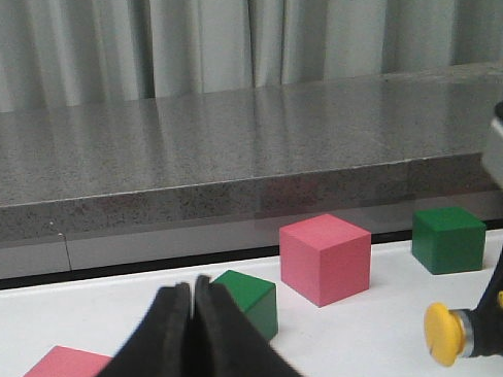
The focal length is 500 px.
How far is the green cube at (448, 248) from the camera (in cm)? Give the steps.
Real size ≈ 6.6 cm
Edge pixels: (448, 207), (448, 272)
Apparent size = 272 − 207 = 65 px
Depth = focal length × real size / apparent size = 500 × 6.6 / 65 = 50.8 cm
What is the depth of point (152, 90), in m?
1.126
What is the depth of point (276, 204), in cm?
54.2
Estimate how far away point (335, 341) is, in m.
0.422
